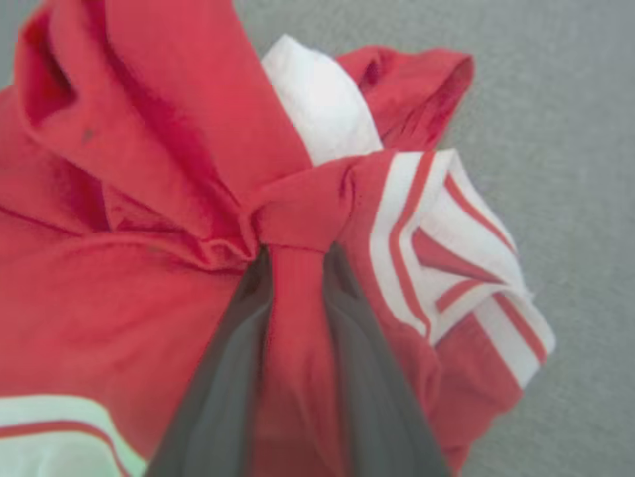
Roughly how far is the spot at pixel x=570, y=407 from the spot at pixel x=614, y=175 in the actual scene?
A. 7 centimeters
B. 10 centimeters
B.
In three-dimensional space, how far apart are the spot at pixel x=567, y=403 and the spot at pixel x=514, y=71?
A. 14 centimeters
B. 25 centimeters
A.
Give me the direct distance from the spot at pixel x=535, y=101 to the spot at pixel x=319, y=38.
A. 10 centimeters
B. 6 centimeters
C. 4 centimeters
A.
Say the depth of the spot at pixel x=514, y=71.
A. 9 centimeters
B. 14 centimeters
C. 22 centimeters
B.
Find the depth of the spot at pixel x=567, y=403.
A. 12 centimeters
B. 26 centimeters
A.
